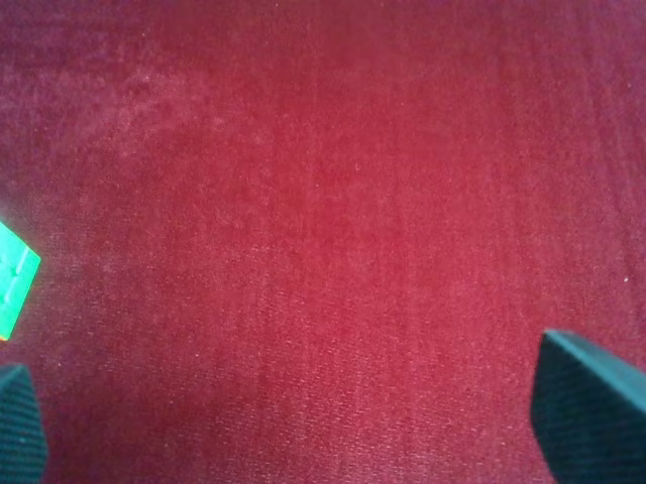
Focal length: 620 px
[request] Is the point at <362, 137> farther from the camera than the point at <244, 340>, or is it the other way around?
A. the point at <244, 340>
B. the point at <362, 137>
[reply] B.
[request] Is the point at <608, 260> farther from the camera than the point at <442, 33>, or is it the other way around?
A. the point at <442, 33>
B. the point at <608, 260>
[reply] A.
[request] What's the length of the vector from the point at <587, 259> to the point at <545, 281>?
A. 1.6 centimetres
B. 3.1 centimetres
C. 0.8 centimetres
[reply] B.
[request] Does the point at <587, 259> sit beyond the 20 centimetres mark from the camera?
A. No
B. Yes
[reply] B.
